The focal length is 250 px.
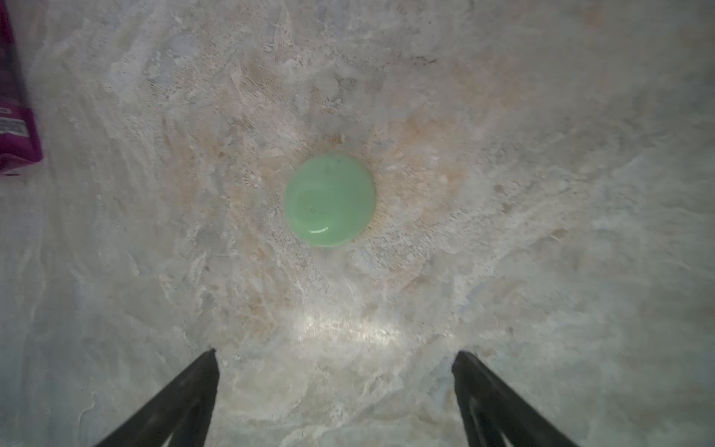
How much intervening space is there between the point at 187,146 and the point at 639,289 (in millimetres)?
335

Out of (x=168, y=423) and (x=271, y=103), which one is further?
(x=271, y=103)

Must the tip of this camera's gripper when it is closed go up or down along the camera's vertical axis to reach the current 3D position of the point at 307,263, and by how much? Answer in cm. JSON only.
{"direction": "up", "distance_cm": 2.0}

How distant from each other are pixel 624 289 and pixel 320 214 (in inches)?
7.99

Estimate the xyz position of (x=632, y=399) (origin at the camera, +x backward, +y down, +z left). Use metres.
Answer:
(-0.174, 0.114, -0.202)

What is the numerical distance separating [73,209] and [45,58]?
12.2 cm

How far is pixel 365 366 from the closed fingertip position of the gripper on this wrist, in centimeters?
13.2

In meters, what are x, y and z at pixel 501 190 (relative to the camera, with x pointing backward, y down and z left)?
(-0.166, -0.021, -0.106)

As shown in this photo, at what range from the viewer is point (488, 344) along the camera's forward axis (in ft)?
0.61

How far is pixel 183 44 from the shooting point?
0.19m

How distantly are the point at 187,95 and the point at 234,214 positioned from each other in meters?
0.09

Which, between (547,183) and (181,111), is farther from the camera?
(181,111)

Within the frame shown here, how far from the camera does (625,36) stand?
140 millimetres

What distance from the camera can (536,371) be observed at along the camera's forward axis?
0.18 meters

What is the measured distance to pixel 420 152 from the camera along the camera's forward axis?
0.17m

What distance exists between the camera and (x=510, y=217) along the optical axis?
16.8 centimetres

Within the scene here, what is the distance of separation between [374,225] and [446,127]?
0.08 meters

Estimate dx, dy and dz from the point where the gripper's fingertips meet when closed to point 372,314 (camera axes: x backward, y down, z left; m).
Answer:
(-0.105, 0.018, -0.024)

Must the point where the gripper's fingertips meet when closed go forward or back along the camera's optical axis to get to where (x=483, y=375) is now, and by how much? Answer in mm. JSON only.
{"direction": "back", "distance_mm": 18}

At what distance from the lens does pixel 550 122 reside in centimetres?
15.4

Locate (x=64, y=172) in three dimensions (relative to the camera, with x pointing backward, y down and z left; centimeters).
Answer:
(-23.3, -4.4, 25.8)

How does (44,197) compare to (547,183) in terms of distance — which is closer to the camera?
(547,183)

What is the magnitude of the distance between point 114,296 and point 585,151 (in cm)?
40.5

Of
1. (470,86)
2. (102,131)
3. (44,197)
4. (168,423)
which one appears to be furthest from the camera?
(44,197)

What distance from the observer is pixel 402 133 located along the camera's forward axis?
6.74 inches

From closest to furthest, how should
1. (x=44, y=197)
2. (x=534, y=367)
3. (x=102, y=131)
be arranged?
(x=534, y=367)
(x=102, y=131)
(x=44, y=197)

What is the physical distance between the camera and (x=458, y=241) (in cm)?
17.7
